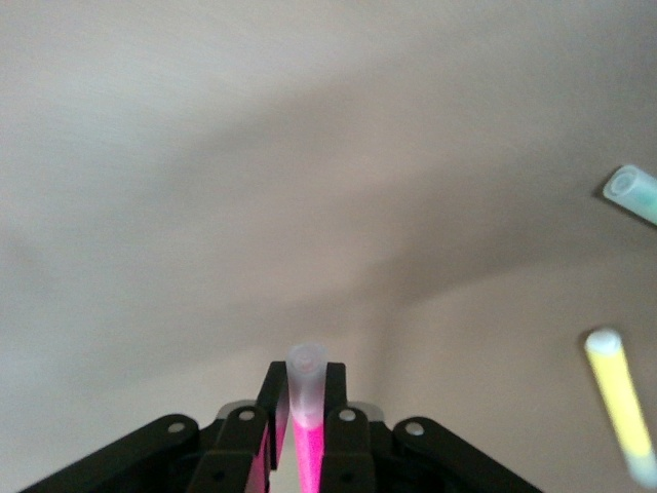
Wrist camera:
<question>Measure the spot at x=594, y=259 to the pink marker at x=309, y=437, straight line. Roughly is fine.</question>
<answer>I get 6 inches.</answer>
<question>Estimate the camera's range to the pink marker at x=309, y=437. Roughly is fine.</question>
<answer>It's about 6 inches away.</answer>
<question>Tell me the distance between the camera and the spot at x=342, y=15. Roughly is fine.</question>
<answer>Somewhere near 6 inches.</answer>
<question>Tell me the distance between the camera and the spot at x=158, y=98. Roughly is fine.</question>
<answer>I'd say 7 inches.</answer>
